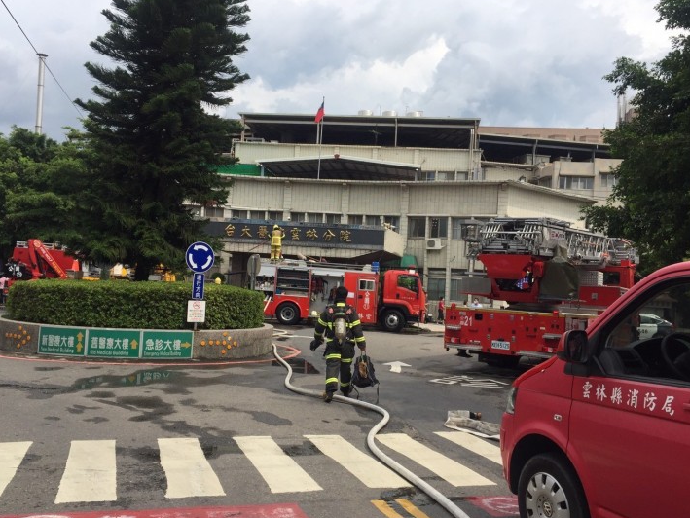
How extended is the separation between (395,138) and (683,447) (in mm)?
44071

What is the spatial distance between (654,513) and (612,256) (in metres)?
12.7

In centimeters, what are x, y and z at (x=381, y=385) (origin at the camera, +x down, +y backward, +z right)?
(241, -1236, 71)

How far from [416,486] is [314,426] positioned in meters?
2.73

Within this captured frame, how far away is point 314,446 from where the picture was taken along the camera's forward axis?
7261 millimetres

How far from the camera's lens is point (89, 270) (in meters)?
36.1

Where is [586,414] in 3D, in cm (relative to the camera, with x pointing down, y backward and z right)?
(95, -398, 148)

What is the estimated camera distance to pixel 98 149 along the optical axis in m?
16.0

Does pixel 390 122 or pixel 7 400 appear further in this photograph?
pixel 390 122

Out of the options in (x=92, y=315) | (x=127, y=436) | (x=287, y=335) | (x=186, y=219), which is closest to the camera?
(x=127, y=436)

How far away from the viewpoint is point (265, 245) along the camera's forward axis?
37.3 meters

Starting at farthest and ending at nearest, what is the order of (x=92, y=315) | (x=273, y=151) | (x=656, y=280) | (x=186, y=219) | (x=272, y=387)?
(x=273, y=151)
(x=186, y=219)
(x=92, y=315)
(x=272, y=387)
(x=656, y=280)

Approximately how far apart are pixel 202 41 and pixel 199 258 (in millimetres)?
5859

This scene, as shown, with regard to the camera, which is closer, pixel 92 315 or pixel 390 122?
pixel 92 315

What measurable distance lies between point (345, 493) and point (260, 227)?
32.2 metres

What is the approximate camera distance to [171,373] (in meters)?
12.4

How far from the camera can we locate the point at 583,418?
3986 mm

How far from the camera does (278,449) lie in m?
7.07

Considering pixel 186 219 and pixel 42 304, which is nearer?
pixel 42 304

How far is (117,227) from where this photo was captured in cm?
1600

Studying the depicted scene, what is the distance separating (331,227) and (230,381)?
25788mm

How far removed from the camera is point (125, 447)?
22.6 feet

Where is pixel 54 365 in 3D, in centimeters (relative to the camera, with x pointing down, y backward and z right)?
(206, -1249, -563)
